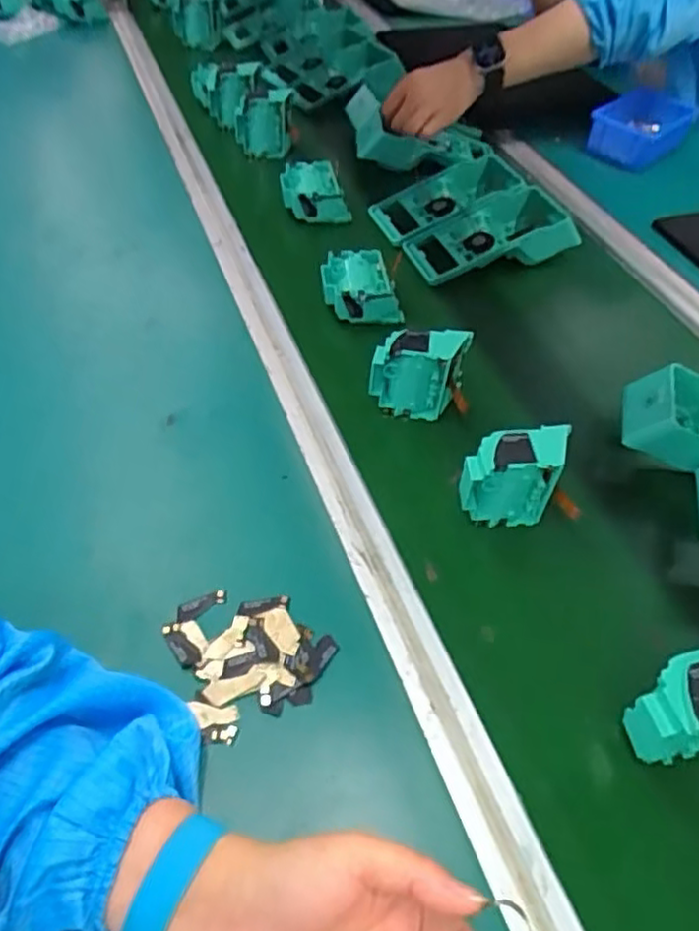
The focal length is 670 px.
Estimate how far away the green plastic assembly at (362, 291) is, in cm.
67.4
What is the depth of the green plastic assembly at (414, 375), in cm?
57.8
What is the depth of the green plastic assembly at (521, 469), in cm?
50.5
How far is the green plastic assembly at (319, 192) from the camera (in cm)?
79.7
